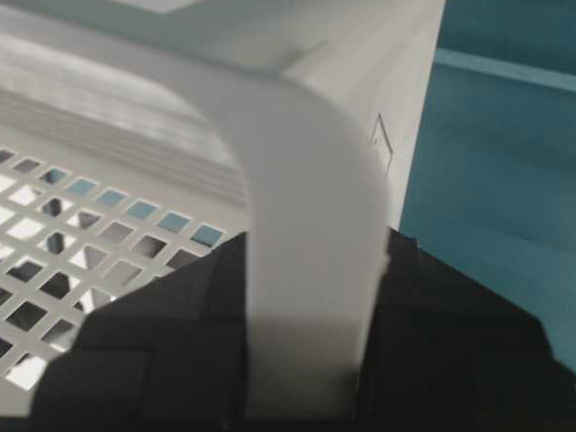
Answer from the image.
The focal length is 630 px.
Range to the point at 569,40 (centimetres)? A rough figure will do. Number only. 50
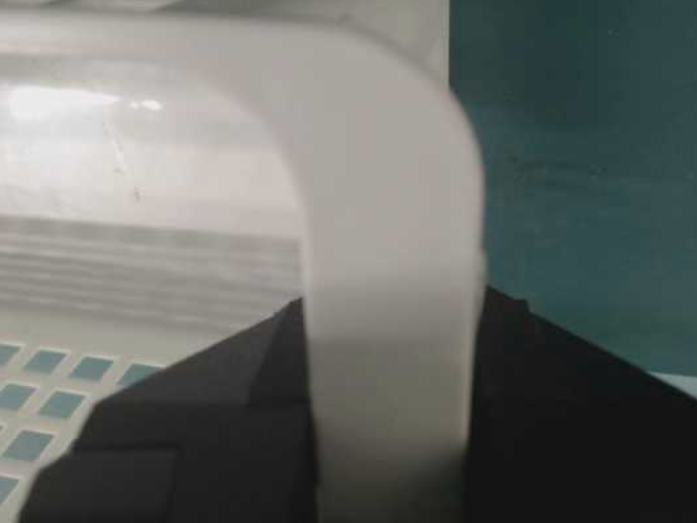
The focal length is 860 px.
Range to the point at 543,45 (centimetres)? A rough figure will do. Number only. 19
